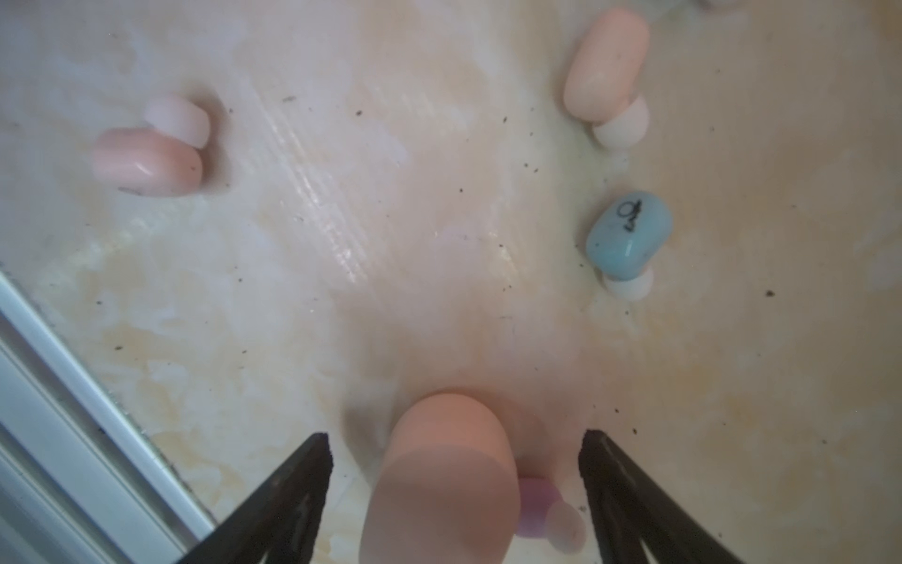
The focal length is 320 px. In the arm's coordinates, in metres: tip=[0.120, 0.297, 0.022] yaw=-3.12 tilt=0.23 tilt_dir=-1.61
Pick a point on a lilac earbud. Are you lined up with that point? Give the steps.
Lilac earbud: pixel (537, 503)
Where the gripper would land: (455, 451)
Offset right in the image ≈ 0.027 m
Offset up in the image ≈ -0.024 m
Image right, in the arm's axes = (cos(yaw), sin(yaw)) = (cos(-3.12), sin(-3.12)) = (-1.000, -0.022)
Image up, in the arm's axes = (-sin(yaw), cos(yaw)) = (0.022, -1.000)
Move = offset right · image right + offset up · image up = 0.027 · (-1.000, -0.022) + (-0.024) · (0.022, -1.000) = (-0.028, 0.023) m
Target = tip + move = (0.120, 0.297) + (-0.028, 0.023) = (0.092, 0.320) m
Length of the move = √((-0.028)² + 0.023²) = 0.036 m
Lined up (within 0.02 m)? 0.036 ≥ 0.02, so no
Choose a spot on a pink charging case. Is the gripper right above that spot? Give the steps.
Pink charging case: pixel (443, 478)
Where the gripper would land: (455, 451)
Offset right in the image ≈ -0.003 m
Offset up in the image ≈ 0.003 m
Image right, in the arm's axes = (cos(yaw), sin(yaw)) = (cos(-3.12), sin(-3.12)) = (-1.000, -0.022)
Image up, in the arm's axes = (-sin(yaw), cos(yaw)) = (0.022, -1.000)
Move = offset right · image right + offset up · image up = -0.003 · (-1.000, -0.022) + 0.003 · (0.022, -1.000) = (0.003, -0.003) m
Target = tip + move = (0.120, 0.297) + (0.003, -0.003) = (0.123, 0.294) m
Length of the move = √(0.003² + (-0.003)²) = 0.004 m
Lined up (within 0.02 m)? 0.004 < 0.02, so yes
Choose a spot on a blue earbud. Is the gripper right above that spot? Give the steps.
Blue earbud: pixel (630, 239)
Where the gripper would land: (455, 451)
Offset right in the image ≈ 0.042 m
Offset up in the image ≈ 0.060 m
Image right, in the arm's axes = (cos(yaw), sin(yaw)) = (cos(-3.12), sin(-3.12)) = (-1.000, -0.022)
Image up, in the arm's axes = (-sin(yaw), cos(yaw)) = (0.022, -1.000)
Move = offset right · image right + offset up · image up = 0.042 · (-1.000, -0.022) + 0.060 · (0.022, -1.000) = (-0.041, -0.061) m
Target = tip + move = (0.120, 0.297) + (-0.041, -0.061) = (0.079, 0.236) m
Length of the move = √((-0.041)² + (-0.061)²) = 0.073 m
Lined up (within 0.02 m)? 0.073 ≥ 0.02, so no
